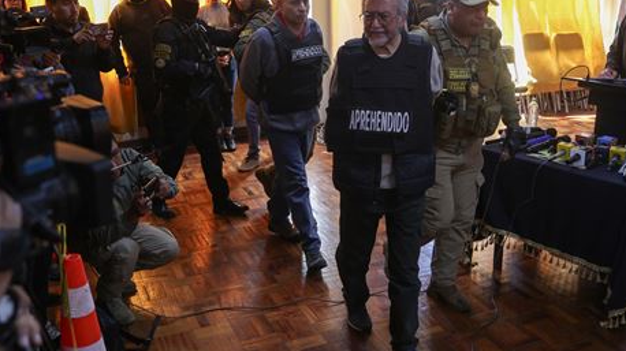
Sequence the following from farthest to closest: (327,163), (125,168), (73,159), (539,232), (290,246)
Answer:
(327,163) > (290,246) > (539,232) > (125,168) > (73,159)

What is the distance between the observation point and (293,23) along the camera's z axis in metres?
2.93

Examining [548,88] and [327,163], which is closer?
[327,163]

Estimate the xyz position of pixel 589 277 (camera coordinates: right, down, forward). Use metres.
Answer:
(1.19, 0.44, 2.65)

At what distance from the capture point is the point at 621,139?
3.22 metres

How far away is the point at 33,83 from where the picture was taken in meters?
1.12

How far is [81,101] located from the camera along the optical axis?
116cm

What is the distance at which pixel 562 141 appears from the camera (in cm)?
286

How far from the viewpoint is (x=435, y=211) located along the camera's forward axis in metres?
2.57

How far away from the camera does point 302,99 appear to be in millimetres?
3034

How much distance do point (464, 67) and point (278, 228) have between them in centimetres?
151

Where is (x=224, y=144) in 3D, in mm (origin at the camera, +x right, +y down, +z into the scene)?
(-778, -278, 5433)

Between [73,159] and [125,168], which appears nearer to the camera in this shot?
[73,159]

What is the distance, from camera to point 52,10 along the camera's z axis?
3219mm

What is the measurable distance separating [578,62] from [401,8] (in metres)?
5.98

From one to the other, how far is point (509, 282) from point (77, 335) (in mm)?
1973

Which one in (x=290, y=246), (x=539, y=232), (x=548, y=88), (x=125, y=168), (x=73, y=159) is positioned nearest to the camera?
(x=73, y=159)

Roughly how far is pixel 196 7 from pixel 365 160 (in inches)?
75.7

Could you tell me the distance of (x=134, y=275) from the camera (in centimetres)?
311

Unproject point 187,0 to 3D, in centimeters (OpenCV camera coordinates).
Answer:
(-72, -100, 351)

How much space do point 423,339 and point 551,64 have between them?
18.2 feet

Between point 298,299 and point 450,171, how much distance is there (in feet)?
2.98

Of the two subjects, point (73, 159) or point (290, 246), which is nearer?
point (73, 159)
